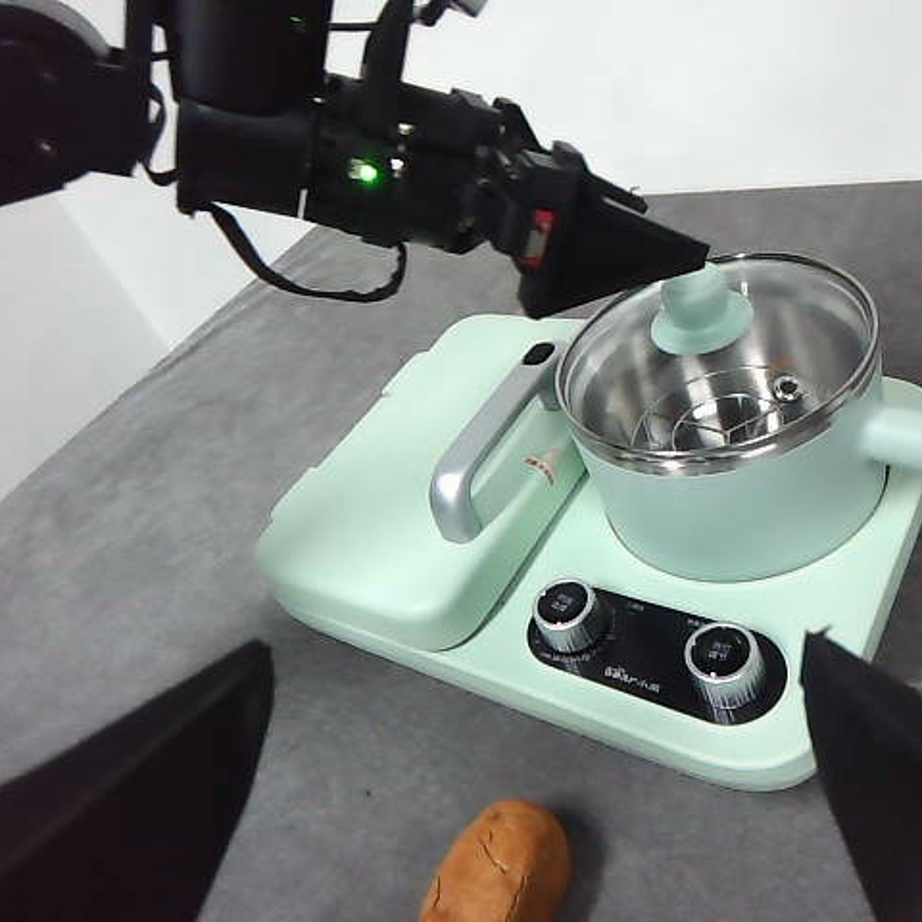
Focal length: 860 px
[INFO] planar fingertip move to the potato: left by 17 mm; down by 232 mm
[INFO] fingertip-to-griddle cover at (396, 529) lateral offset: left by 81 mm
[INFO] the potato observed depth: 379 mm
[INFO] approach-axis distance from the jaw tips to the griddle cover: 347 mm
